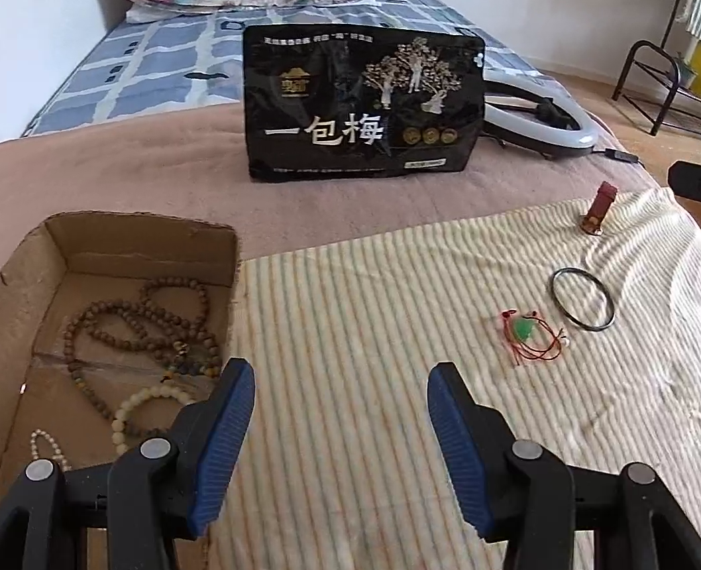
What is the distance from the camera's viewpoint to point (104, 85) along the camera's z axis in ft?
1.814

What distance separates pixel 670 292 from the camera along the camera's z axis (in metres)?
0.338

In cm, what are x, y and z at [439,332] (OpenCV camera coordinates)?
(6.5, 3.5, 29.3)

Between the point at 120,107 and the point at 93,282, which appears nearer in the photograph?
the point at 93,282

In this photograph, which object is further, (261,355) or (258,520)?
(261,355)

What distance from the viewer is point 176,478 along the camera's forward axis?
0.228 ft

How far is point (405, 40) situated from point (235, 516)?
1.289 ft

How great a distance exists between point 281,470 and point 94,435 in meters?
0.122

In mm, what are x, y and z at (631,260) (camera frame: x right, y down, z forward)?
(301, -23, 362)

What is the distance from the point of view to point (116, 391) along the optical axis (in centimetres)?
22.8

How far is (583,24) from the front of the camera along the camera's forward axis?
4.803 feet

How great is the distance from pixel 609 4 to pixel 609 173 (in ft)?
5.875

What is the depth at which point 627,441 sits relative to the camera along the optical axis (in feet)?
0.796

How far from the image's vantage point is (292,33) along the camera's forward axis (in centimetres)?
30.1

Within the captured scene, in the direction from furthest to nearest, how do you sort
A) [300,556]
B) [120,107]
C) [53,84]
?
[53,84] → [120,107] → [300,556]

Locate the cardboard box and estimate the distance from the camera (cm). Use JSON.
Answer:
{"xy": [24, 326], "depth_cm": 22.4}

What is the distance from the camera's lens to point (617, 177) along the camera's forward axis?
470 mm

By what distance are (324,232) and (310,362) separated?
0.406 feet
